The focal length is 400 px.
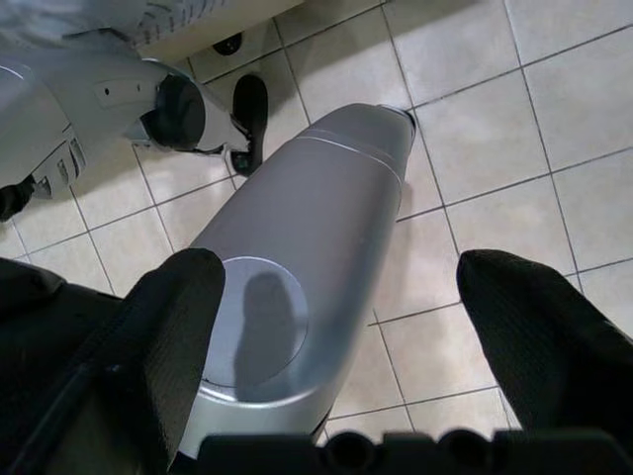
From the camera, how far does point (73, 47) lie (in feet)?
1.053

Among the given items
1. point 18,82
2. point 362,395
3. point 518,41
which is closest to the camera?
point 18,82

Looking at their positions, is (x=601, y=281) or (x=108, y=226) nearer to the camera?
(x=601, y=281)

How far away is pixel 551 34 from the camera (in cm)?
58.9

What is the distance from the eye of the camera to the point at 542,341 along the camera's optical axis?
70mm

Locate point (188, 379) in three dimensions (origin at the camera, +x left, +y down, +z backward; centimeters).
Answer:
(2.5, 2.9, -7.9)

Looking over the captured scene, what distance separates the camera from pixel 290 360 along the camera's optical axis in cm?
13.7

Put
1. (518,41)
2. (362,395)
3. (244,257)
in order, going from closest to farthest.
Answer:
(244,257), (518,41), (362,395)

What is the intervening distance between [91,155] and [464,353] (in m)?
0.683

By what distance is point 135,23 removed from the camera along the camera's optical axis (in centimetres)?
37.1

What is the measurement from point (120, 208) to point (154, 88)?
1.652 feet

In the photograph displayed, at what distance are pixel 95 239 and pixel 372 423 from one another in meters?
0.678

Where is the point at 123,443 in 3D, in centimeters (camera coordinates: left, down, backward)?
(3.1, 3.3, -6.3)

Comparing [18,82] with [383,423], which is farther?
[383,423]

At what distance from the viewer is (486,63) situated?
2.010 feet

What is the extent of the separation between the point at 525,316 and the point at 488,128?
0.632 meters

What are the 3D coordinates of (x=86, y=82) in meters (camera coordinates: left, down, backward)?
(0.168, -0.110, -0.291)

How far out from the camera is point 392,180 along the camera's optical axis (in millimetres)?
230

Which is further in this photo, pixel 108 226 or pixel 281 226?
pixel 108 226

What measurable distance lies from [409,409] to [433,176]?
457mm

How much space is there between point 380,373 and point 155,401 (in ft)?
2.516

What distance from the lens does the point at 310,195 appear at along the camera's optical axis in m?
0.186

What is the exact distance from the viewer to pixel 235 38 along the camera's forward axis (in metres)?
0.657
